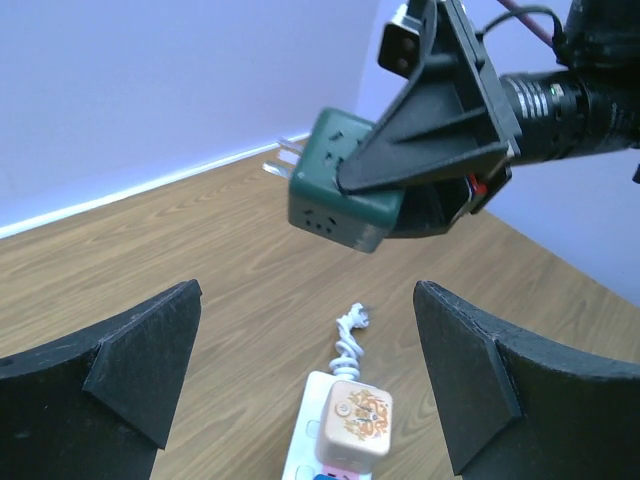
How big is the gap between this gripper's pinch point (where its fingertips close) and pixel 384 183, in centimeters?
6.9

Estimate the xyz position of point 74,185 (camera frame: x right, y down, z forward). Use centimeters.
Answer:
(-35.9, -8.7, 56.0)

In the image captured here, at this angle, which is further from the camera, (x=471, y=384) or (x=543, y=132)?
(x=543, y=132)

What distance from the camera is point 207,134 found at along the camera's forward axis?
0.670m

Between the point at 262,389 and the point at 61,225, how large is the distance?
0.373 m

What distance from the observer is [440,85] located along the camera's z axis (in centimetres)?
20.6

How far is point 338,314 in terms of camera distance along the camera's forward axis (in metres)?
0.511

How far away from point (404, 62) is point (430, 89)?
98mm

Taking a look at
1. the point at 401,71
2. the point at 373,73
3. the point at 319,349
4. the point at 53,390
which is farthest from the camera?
the point at 373,73

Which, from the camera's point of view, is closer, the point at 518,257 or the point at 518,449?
the point at 518,449

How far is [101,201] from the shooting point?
59.2cm

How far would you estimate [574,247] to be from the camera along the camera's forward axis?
2.224 ft

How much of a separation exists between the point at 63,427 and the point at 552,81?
0.273m

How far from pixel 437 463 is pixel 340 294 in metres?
0.229

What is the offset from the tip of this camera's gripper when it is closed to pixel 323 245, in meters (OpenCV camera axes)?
(0.007, -0.016, 0.450)

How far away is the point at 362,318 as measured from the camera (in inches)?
19.45

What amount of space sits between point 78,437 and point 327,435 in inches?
10.71

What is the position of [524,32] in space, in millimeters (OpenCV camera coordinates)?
(318, -336, 610)

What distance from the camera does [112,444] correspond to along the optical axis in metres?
0.089

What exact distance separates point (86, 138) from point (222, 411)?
16.15 inches

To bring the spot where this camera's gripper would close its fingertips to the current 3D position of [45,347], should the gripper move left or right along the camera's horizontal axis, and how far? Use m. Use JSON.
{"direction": "left", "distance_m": 0.056}

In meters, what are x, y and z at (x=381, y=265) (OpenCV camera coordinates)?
(0.088, 0.030, 0.587)

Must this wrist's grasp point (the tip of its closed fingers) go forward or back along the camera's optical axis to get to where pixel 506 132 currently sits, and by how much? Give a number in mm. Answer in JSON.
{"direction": "forward", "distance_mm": 30}

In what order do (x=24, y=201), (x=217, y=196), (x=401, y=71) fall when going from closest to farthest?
(x=401, y=71), (x=24, y=201), (x=217, y=196)

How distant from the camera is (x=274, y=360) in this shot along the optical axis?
451 millimetres

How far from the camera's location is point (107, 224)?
0.559 meters
